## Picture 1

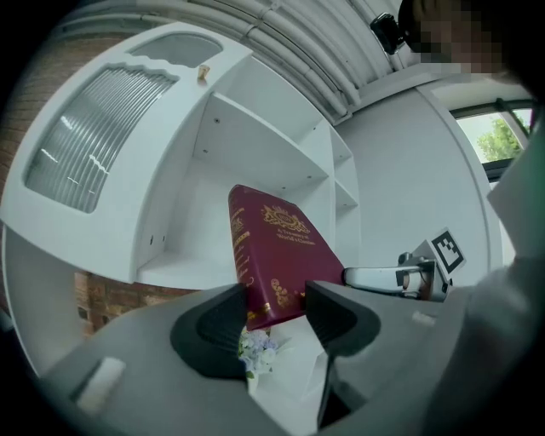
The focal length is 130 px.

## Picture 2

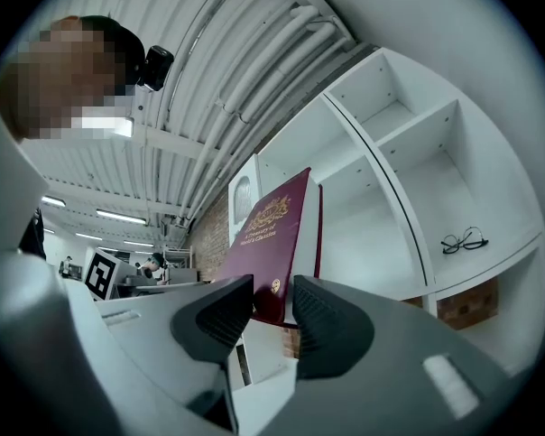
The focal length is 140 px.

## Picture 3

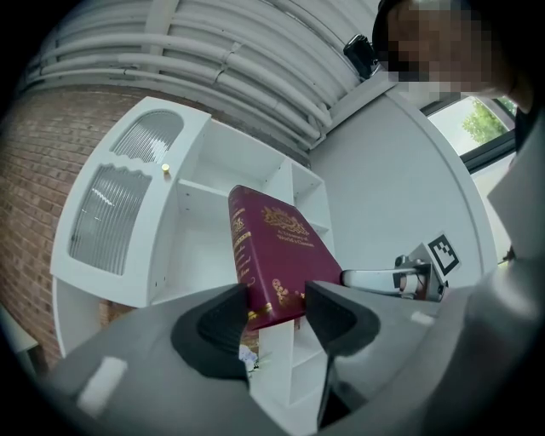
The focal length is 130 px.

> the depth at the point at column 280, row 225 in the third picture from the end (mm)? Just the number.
144
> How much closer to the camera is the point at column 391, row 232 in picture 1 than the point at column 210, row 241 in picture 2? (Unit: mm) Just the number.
1387
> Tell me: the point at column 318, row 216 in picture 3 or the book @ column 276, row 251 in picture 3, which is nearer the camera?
book @ column 276, row 251 in picture 3
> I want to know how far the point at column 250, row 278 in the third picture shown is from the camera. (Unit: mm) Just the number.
116
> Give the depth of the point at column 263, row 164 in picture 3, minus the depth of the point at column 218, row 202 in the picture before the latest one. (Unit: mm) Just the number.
-1357
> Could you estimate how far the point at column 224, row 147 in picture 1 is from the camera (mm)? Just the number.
318
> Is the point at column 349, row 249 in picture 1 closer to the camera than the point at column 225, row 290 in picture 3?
No.
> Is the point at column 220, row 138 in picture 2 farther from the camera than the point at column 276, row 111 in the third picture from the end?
Yes.
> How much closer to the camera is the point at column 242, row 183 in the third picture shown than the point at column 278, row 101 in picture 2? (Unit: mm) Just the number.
174
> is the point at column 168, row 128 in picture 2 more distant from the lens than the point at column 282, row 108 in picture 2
Yes.
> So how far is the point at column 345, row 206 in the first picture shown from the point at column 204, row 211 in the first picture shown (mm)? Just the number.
608
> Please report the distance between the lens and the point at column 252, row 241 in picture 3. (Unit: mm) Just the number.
135
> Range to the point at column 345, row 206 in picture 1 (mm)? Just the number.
584
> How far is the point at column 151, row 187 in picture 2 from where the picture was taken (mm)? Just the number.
2152
